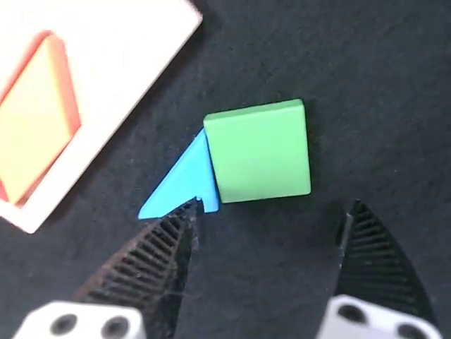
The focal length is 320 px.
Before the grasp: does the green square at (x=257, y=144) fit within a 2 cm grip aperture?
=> No
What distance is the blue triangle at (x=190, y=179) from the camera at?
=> 13.0 cm
